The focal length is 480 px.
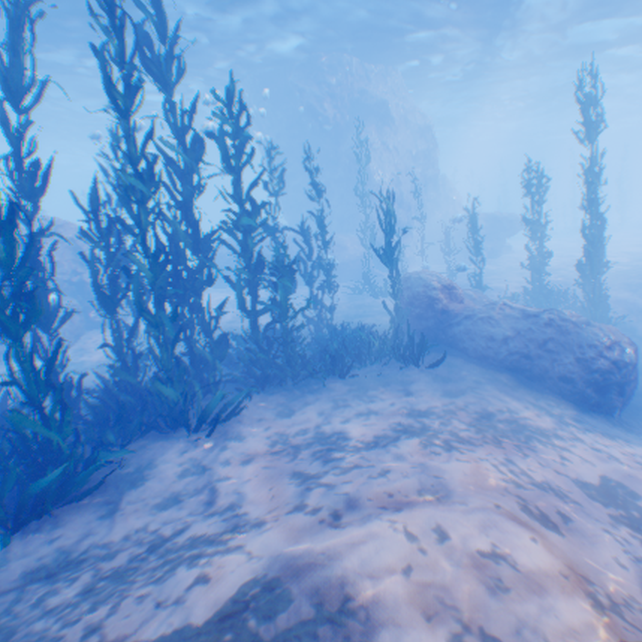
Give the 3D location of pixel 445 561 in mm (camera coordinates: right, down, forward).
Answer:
(949, 1767, 3650)

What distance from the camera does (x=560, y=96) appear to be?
3935 cm

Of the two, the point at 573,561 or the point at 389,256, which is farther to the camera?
the point at 389,256

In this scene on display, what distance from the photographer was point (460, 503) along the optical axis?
460 cm

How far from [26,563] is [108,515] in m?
0.95

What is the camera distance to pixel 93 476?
25.7ft

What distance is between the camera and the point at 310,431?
27.3 feet

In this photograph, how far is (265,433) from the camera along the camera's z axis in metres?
8.51

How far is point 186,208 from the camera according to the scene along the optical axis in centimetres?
966

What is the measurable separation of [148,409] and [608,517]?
7399mm

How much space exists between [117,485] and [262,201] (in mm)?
5756

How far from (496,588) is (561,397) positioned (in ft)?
26.4

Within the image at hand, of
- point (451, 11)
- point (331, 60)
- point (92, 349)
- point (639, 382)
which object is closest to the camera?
point (639, 382)

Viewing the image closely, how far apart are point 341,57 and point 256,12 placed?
22.6 ft

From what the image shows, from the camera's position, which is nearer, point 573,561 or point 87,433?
point 573,561

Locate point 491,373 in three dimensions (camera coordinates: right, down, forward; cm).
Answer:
(400, 118, 1084)

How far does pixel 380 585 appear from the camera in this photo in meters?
3.49

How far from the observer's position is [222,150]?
9.41m

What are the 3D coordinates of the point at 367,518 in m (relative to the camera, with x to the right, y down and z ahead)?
(0.44, 1.68, 4.29)

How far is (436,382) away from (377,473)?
16.2ft

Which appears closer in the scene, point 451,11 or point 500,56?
point 451,11

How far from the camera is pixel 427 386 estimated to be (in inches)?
388

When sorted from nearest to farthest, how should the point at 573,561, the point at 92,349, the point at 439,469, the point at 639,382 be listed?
the point at 573,561 < the point at 439,469 < the point at 639,382 < the point at 92,349
